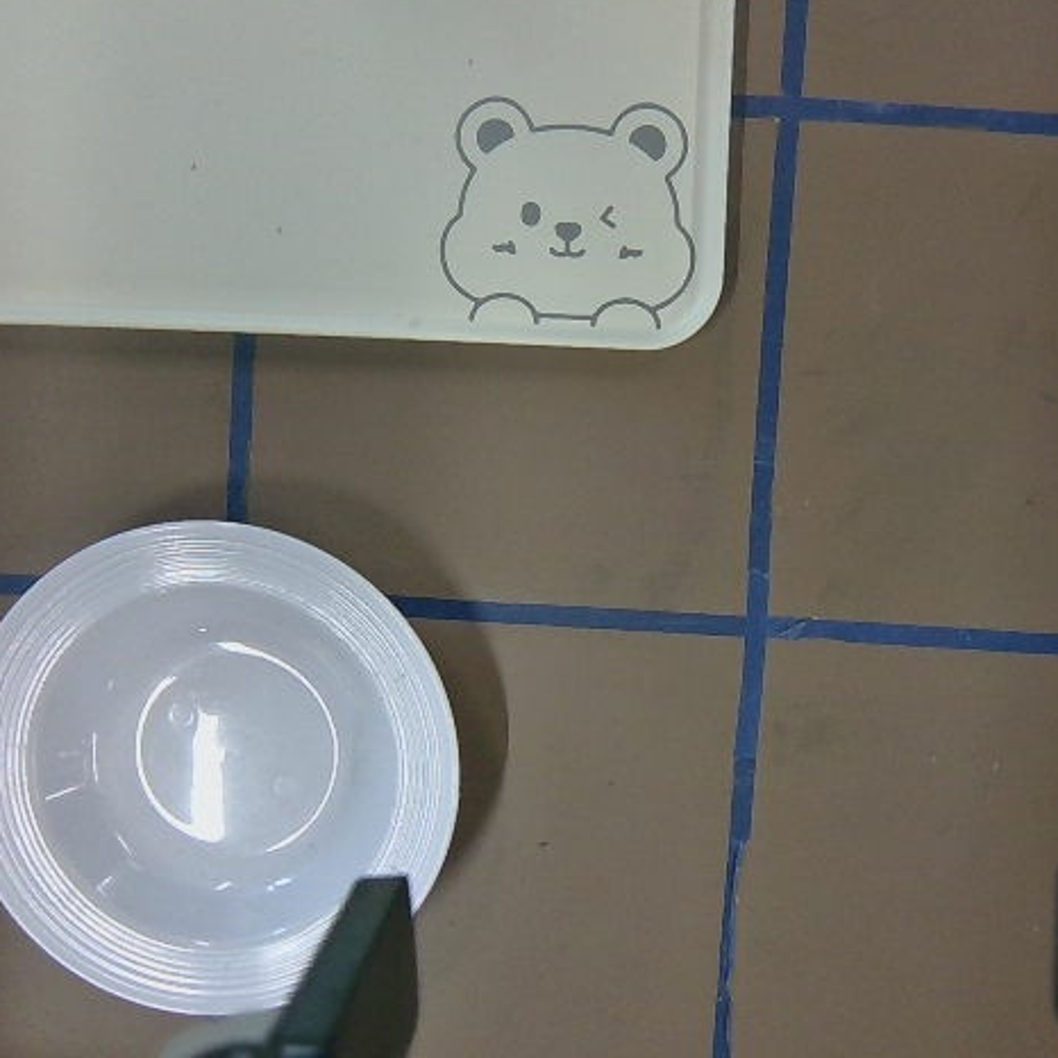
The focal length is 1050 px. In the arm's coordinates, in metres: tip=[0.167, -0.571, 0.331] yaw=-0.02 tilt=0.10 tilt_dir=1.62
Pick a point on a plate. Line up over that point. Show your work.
Plate: at (207, 739)
Spot straight below the gripper: (683, 640)
Error right in the picture ~ -0.224 m
Error up in the picture ~ -0.042 m
Picture right, in the arm's axes = (cos(yaw), sin(yaw)) = (cos(-0.02), sin(-0.02)) = (1.000, -0.020)
Picture up, in the arm's axes = (-sin(yaw), cos(yaw)) = (0.020, 1.000)
Move = error right * picture right + error up * picture up = -0.224 * (1.000, -0.020) + (-0.042) * (0.020, 1.000) = (-0.225, -0.038) m
Goal = tip + move = (0.167, -0.571) + (-0.225, -0.038) = (-0.058, -0.609) m
Length of the move = sqrt((-0.225)**2 + (-0.038)**2) = 0.228 m
Lined up to begin with (within 0.02 m)? 0.228 >= 0.02, so no
